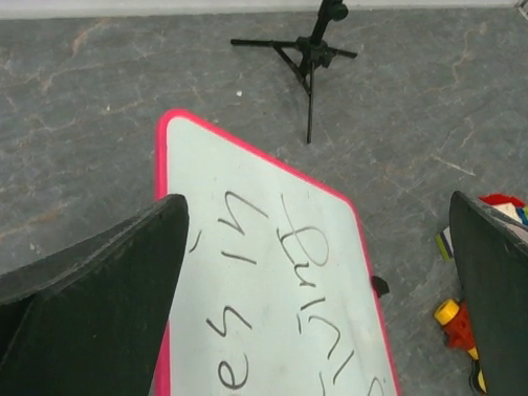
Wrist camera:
Q: How far off is the whiteboard seen at <277, 332> from whoever took this picture?
A: 0.311 metres
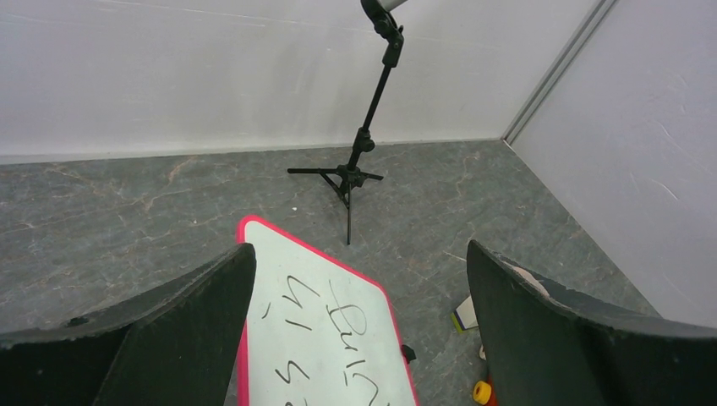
Q: How far off is the whiteboard seen at <320, 348> from whoever took this picture?
A: 0.340 metres
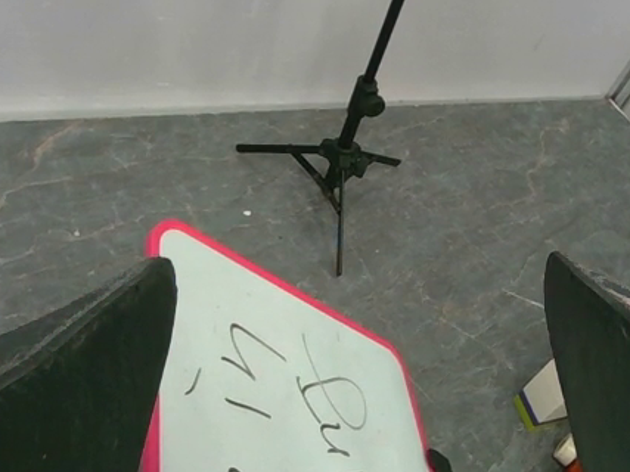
Q: How far off is the whiteboard seen at <284, 457> from whoever took this picture?
A: 0.342 metres
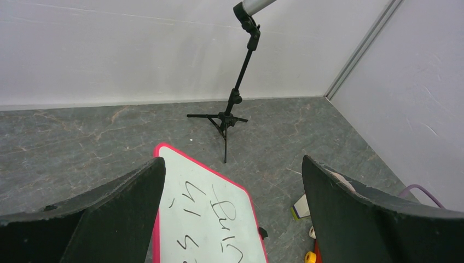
Q: How far off is the whiteboard seen at <205, 230> from whoever took this picture?
A: 0.343 metres
